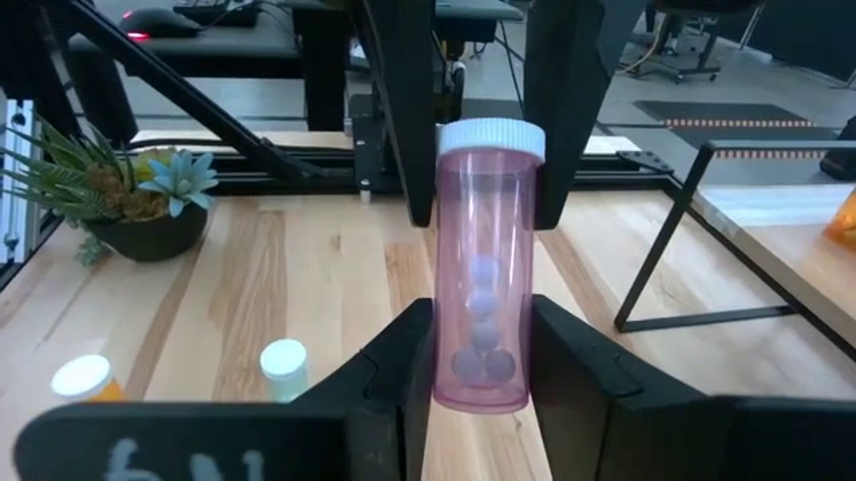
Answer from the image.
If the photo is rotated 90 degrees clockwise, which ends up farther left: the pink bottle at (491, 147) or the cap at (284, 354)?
the cap
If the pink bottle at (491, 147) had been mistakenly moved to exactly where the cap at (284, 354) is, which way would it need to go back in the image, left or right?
right
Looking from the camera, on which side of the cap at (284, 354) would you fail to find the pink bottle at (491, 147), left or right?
left
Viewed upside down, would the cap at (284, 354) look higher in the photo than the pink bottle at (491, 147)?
yes
